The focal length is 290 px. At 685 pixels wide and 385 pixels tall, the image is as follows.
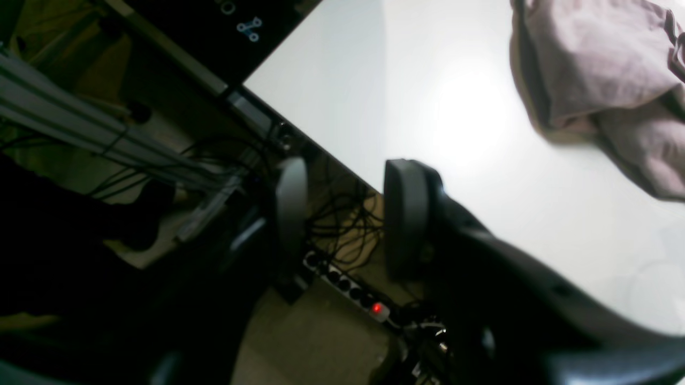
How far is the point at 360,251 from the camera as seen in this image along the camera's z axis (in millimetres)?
975

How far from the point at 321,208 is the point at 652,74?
33.94 inches

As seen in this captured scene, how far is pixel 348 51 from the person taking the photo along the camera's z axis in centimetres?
29.0

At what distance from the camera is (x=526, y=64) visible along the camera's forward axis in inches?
11.44

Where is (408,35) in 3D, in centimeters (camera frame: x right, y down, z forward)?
(6.1, -16.3, 29.5)

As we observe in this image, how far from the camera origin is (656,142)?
249 mm

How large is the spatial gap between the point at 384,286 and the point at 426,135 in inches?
30.21

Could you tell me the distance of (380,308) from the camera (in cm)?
87.7

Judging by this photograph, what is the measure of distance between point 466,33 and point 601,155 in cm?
17.7

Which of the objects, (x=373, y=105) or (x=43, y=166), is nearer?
(x=373, y=105)

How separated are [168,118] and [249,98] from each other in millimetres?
535

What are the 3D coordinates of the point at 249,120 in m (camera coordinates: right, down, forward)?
(-0.251, -0.191, 0.740)

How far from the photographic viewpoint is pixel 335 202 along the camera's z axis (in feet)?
3.304

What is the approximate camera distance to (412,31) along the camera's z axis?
296 millimetres

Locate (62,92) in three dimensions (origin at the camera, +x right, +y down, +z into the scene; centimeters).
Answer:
(-35.4, -12.8, 35.5)

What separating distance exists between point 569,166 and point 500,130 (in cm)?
7.2

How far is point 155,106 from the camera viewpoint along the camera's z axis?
107.0 centimetres

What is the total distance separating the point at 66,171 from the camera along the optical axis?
1048mm

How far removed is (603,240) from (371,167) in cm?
21.8

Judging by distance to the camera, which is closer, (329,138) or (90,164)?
(329,138)

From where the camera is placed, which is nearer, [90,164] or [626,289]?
[626,289]
